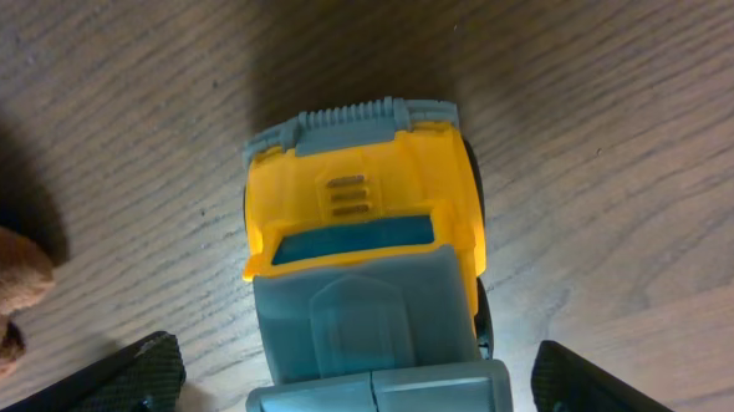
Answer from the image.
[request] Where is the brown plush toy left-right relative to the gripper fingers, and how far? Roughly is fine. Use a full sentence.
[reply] The lateral move that lines the hand up with the brown plush toy is 0.11 m left.
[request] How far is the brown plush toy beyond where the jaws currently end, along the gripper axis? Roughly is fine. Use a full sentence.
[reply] The along-axis distance from the fingertips to the brown plush toy works out to 0.04 m.
